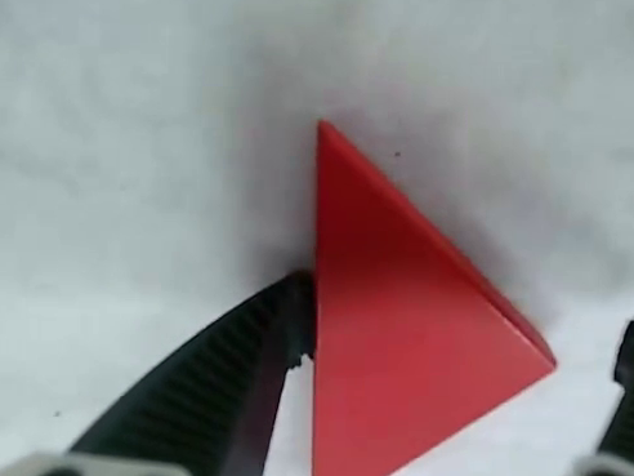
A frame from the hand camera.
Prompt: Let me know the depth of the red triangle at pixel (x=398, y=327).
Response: The z-distance from the camera to the red triangle at pixel (x=398, y=327) is 12.0 centimeters.

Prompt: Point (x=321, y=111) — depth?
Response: Point (x=321, y=111) appears at a camera distance of 9.5 centimeters.

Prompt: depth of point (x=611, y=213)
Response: From the viewpoint of this photo, point (x=611, y=213) is 10.3 centimeters away.

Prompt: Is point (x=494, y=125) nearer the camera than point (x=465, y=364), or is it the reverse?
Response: Of point (x=494, y=125) and point (x=465, y=364), the shallower in depth is point (x=494, y=125).

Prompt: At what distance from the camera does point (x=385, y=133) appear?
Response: Seen from the camera, point (x=385, y=133) lies at a depth of 9.7 centimeters.

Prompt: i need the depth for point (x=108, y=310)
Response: From the viewpoint of this photo, point (x=108, y=310) is 11.4 centimeters away.

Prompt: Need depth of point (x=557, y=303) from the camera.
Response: Seen from the camera, point (x=557, y=303) lies at a depth of 11.3 centimeters.

